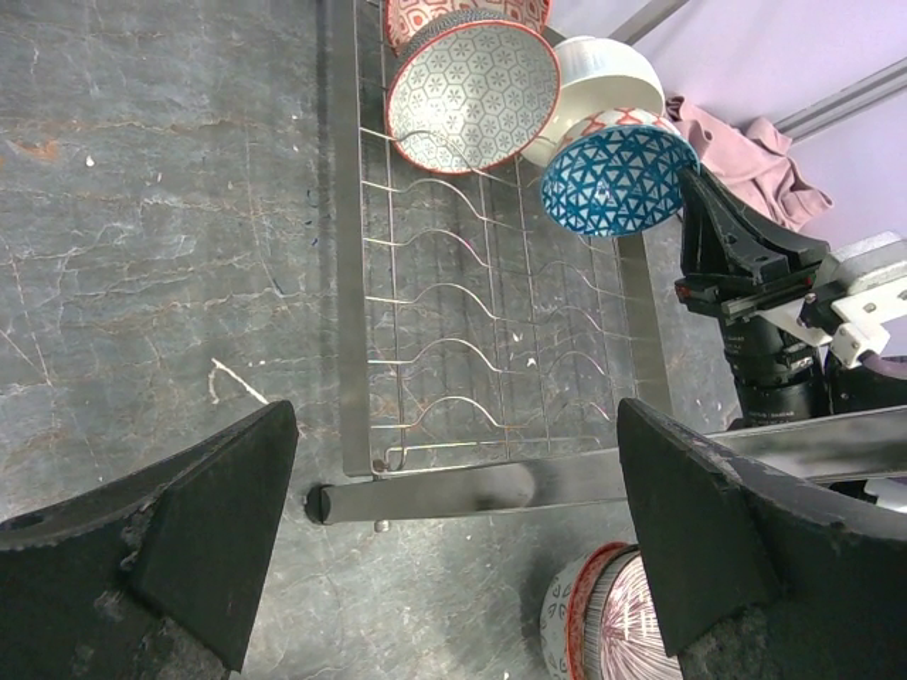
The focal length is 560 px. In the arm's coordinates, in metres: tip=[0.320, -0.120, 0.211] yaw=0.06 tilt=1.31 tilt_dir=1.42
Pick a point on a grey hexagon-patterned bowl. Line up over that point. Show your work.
Grey hexagon-patterned bowl: at (468, 92)
Spot straight below the gripper: (228, 477)
Error right in the image ≈ 0.111 m
Error up in the image ≈ 0.274 m
Image right, in the arm's axes = (cos(yaw), sin(yaw)) = (cos(0.06), sin(0.06)) = (0.998, 0.060)
Image up, in the arm's axes = (-sin(yaw), cos(yaw)) = (-0.060, 0.998)
Move = error right × image right + error up × image up = 0.111 × (0.998, 0.060) + 0.274 × (-0.060, 0.998) = (0.094, 0.280) m
Goal = tip + move = (0.320, -0.120) + (0.094, 0.280) = (0.414, 0.160) m
Distance to move = √(0.094² + 0.280²) = 0.295 m
Lined up to begin with (within 0.02 m)? 0.295 ≥ 0.02, so no
